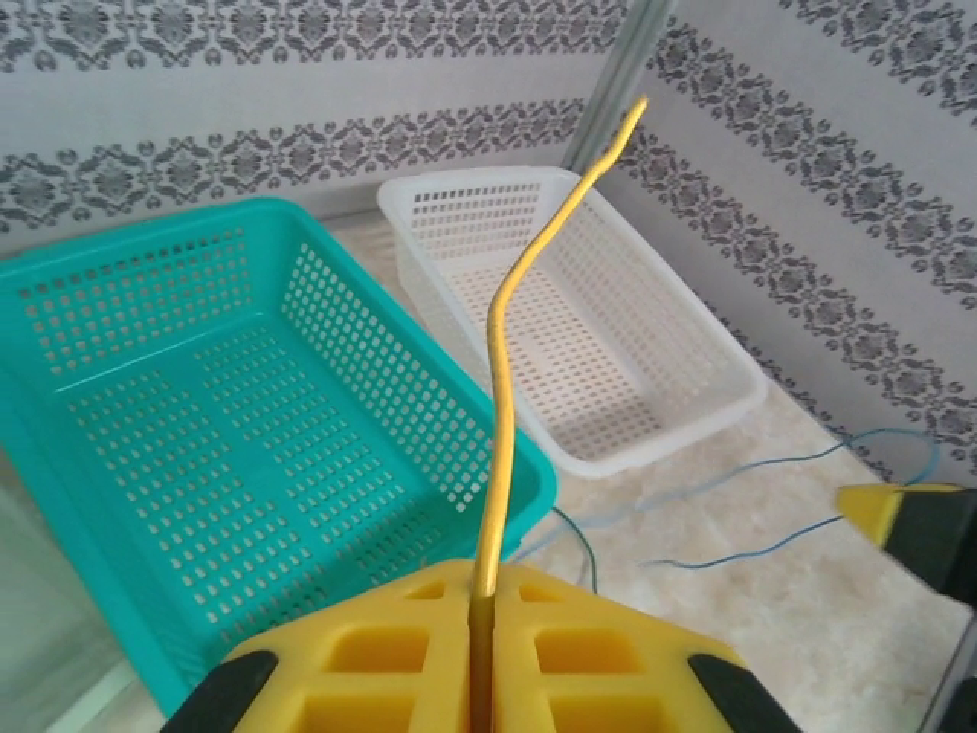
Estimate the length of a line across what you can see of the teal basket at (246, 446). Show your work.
Physical span ≈ 25.9 cm
Edges: (42, 511), (409, 318)
Span in the image = √((409 − 42)² + (511 − 318)²) = 415 px
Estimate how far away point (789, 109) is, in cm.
69.1
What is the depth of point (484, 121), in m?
0.754
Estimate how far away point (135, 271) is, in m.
0.448
